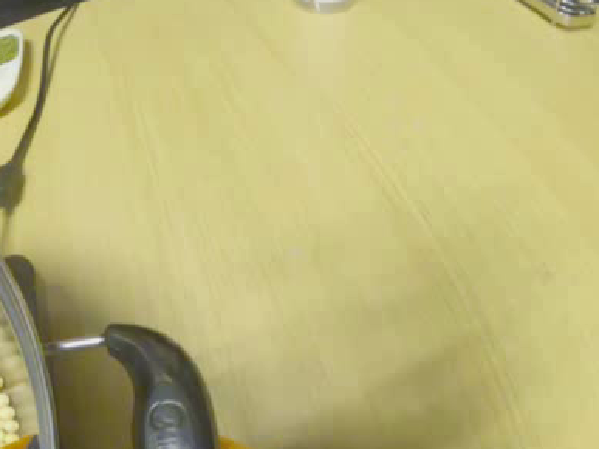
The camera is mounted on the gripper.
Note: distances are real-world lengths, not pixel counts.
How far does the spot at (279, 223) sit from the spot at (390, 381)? Somewhere around 12.4 cm.
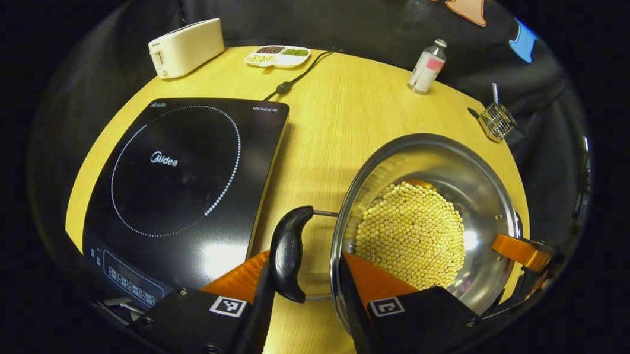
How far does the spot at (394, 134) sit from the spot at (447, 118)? Somewhere around 20.6 cm.
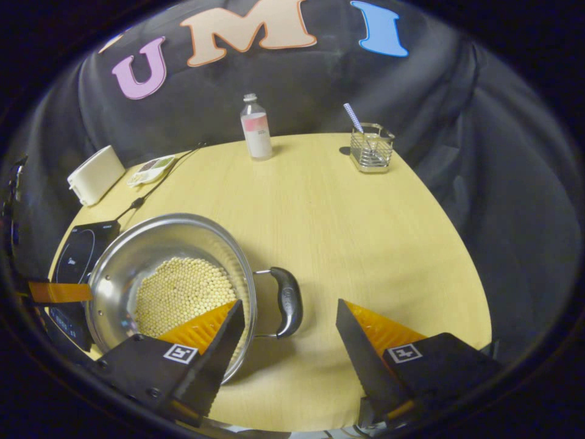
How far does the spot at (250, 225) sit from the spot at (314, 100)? Somewhere around 47.7 cm.
